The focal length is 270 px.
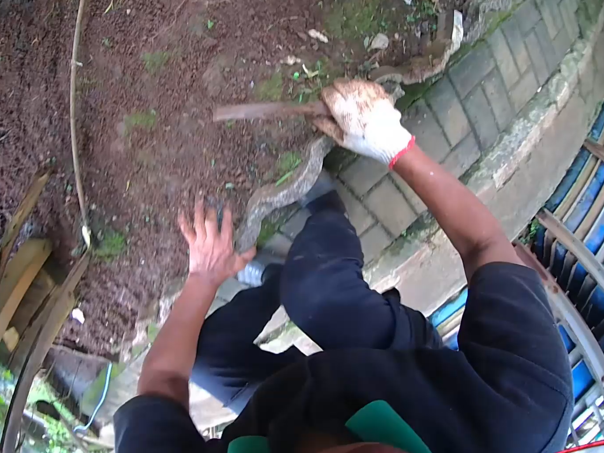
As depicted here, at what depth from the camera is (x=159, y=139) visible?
0.408 m

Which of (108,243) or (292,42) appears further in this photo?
(108,243)

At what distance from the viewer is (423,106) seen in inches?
24.34

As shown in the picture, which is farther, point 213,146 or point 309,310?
point 213,146

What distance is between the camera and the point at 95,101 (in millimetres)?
334

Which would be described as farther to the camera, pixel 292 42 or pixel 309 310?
pixel 292 42

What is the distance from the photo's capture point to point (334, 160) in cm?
66.8

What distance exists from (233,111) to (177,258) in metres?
0.358

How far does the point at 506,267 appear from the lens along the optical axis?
221 mm

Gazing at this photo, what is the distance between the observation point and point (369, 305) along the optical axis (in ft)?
1.031

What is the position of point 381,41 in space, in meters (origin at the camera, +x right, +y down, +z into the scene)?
(0.151, -0.327, 0.387)

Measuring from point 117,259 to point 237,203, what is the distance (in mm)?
334

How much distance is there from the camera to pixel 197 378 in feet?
1.314

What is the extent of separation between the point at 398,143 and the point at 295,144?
0.183m

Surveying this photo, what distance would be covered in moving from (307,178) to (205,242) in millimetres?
203

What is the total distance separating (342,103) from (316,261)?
0.694 feet

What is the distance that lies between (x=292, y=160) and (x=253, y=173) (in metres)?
0.075

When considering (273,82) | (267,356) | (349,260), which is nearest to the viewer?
(349,260)

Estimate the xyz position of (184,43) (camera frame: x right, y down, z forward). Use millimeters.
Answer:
(-176, -287, 322)

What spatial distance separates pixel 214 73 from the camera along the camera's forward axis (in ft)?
1.194

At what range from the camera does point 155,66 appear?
0.332 metres

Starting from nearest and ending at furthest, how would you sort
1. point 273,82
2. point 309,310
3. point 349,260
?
point 309,310, point 349,260, point 273,82

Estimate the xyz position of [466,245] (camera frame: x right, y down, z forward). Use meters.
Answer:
(0.219, 0.024, 0.311)
